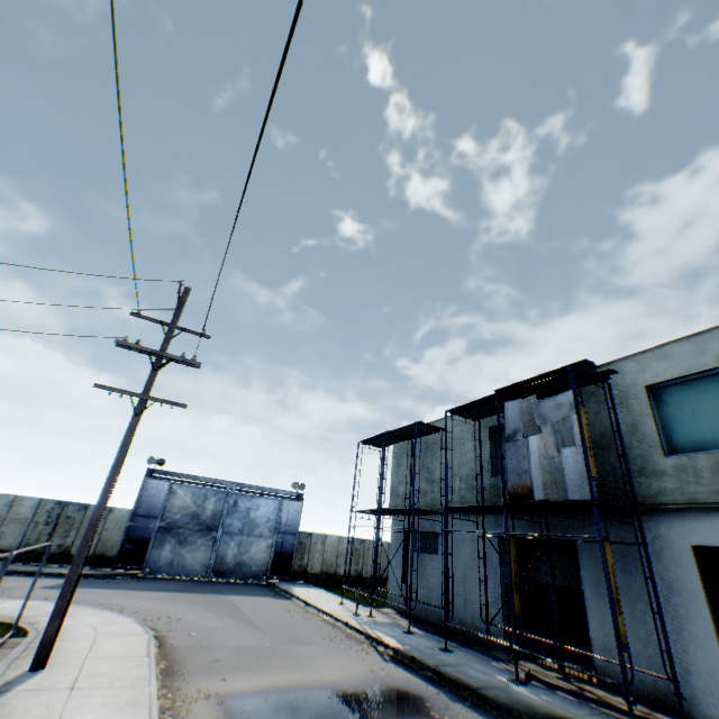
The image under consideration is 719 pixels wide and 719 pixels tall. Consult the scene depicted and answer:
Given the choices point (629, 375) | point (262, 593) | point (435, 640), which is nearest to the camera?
point (629, 375)

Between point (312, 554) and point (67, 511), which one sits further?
point (312, 554)

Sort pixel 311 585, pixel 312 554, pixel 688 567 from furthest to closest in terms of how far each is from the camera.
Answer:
1. pixel 312 554
2. pixel 311 585
3. pixel 688 567

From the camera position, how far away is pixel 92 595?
15516 millimetres

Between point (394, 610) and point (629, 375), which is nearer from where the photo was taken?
point (629, 375)

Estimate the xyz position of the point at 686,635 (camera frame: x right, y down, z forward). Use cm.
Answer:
(875, 737, 960)

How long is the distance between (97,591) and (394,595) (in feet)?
48.5

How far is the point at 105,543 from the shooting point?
73.7ft

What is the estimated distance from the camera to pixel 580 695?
30.6 feet

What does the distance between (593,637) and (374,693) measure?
756 centimetres

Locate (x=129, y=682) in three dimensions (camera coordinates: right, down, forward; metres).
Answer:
(-4.73, 6.65, 7.41)

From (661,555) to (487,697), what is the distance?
647 cm

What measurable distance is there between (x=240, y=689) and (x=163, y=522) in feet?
64.0

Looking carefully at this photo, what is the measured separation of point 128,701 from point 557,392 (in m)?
14.7

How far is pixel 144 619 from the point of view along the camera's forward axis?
12.9 m

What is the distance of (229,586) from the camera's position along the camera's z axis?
22.0 metres

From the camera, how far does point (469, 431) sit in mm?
18812

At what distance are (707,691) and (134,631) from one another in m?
15.5

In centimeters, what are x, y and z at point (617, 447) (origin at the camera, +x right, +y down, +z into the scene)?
(816, 279, 1138)

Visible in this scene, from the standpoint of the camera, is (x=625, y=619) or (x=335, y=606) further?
(x=335, y=606)

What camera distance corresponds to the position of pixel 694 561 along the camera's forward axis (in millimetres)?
9930

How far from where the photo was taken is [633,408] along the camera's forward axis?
40.2 ft

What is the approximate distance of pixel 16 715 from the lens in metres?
5.80
